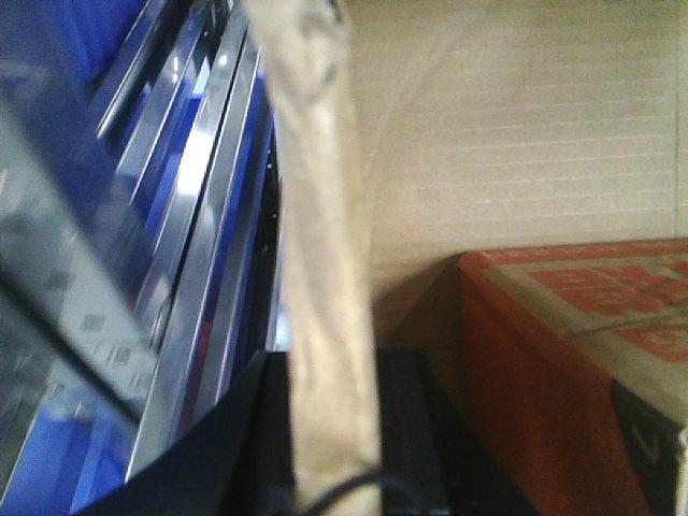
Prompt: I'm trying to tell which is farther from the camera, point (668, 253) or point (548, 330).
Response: point (668, 253)

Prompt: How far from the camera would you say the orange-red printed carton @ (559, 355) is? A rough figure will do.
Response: 15 centimeters

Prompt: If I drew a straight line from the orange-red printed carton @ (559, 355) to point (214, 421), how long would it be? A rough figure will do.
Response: 10 centimeters

